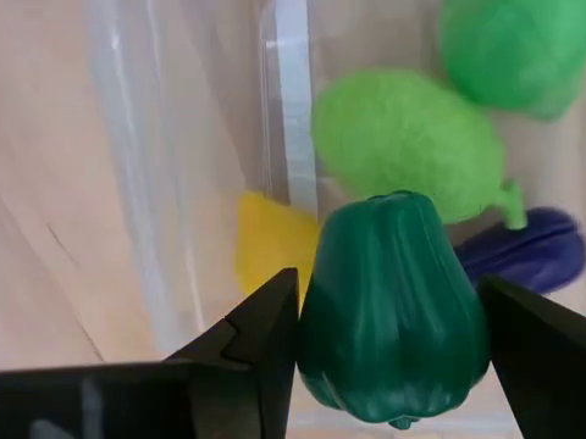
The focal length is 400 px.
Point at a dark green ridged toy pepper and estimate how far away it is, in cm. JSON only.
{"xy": [394, 355], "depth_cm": 8.5}
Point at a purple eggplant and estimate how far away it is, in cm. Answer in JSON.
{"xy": [535, 256], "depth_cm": 15.9}
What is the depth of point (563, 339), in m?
0.073
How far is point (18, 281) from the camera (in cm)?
20.1
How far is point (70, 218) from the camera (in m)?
0.189
